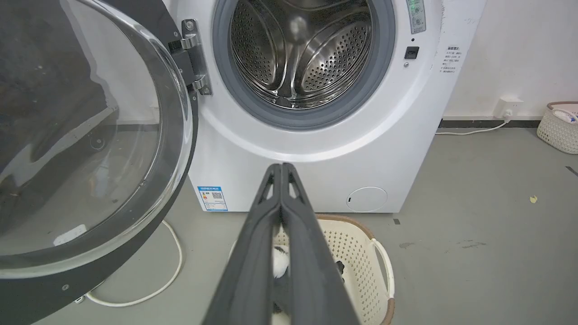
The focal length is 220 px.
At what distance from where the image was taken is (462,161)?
0.858 m

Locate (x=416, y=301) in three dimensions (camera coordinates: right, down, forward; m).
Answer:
(0.301, 0.332, 0.492)

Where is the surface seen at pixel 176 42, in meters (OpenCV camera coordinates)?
(-0.184, -0.195, 0.363)

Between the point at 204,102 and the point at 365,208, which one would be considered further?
the point at 365,208

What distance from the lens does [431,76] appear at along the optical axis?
15.80 inches

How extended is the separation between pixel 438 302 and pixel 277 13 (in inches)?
34.36

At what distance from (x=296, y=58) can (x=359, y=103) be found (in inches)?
14.42

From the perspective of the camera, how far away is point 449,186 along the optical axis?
76.2 centimetres

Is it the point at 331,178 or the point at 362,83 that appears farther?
the point at 331,178

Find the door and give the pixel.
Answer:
(85,136)

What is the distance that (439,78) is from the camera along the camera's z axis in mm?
402

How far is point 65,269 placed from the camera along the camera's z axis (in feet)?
0.651

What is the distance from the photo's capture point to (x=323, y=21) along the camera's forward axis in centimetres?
66.1

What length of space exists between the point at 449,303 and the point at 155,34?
78.2 cm

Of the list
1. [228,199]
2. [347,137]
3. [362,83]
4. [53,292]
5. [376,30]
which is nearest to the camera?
[53,292]

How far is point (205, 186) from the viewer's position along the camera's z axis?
608mm

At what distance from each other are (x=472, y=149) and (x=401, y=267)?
0.697 metres

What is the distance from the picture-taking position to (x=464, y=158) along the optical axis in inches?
34.41
